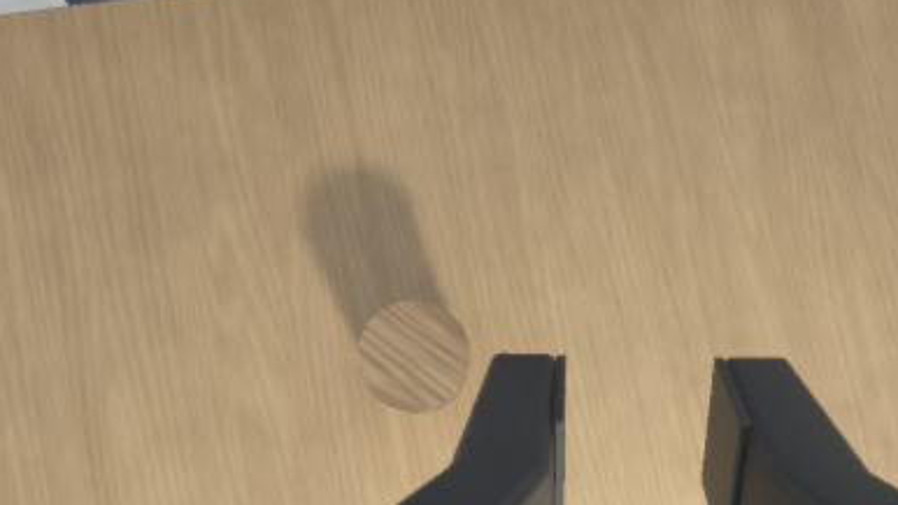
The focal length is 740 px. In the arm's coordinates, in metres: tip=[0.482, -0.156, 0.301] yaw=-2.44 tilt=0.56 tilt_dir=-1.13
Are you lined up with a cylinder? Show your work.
Cylinder: at (415, 357)
Spot straight below the gripper: (496, 425)
Error right in the image ≈ -0.044 m
Error up in the image ≈ 0.031 m
Image right, in the arm's axes = (cos(yaw), sin(yaw)) = (cos(-2.44), sin(-2.44)) = (-0.764, -0.645)
Image up, in the arm's axes = (-sin(yaw), cos(yaw)) = (0.645, -0.764)
Move = error right × image right + error up × image up = -0.044 × (-0.764, -0.645) + 0.031 × (0.645, -0.764) = (0.054, 0.005) m
New position = tip + move = (0.482, -0.156) + (0.054, 0.005) = (0.536, -0.151) m
Distance to move = √(0.054² + 0.005²) = 0.054 m
Lined up (within 0.02 m)? 0.054 ≥ 0.02, so no
